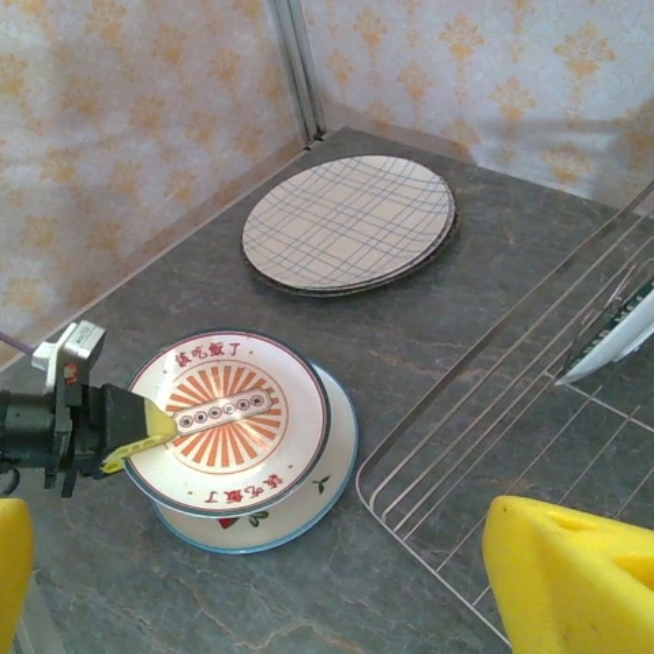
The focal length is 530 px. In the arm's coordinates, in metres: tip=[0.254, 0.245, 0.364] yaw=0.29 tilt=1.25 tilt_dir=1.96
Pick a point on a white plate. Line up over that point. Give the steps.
White plate: pixel (245, 401)
Where the gripper would land: below the picture
Gap right in the picture ≈ -0.089 m
Gap up in the picture ≈ 0.235 m
Picture right, in the arm's axes = (cos(yaw), sin(yaw)) = (cos(0.29), sin(0.29)) = (0.958, 0.286)
Picture up, in the arm's axes = (-sin(yaw), cos(yaw)) = (-0.286, 0.958)
Move = gap right * picture right + gap up * picture up = -0.089 * (0.958, 0.286) + 0.235 * (-0.286, 0.958) = (-0.152, 0.200) m
Goal = tip + move = (0.254, 0.245) + (-0.152, 0.200) = (0.102, 0.445) m
Distance to move = sqrt((-0.152)^2 + 0.200^2) = 0.251 m
Lined up before the move (within 0.02 m)? 0.251 >= 0.02, so no
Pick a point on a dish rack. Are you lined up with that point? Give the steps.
Dish rack: pixel (594, 443)
Where the gripper would land: below the picture
Gap right in the picture ≈ 0.182 m
Gap up in the picture ≈ 0.190 m
Picture right, in the arm's axes = (cos(yaw), sin(yaw)) = (cos(0.29), sin(0.29)) = (0.958, 0.286)
Picture up, in the arm's axes = (-sin(yaw), cos(yaw)) = (-0.286, 0.958)
Move = gap right * picture right + gap up * picture up = 0.182 * (0.958, 0.286) + 0.190 * (-0.286, 0.958) = (0.120, 0.234) m
Goal = tip + move = (0.254, 0.245) + (0.120, 0.234) = (0.374, 0.479) m
Distance to move = sqrt(0.120^2 + 0.234^2) = 0.263 m
Lined up (within 0.02 m)? 0.263 >= 0.02, so no
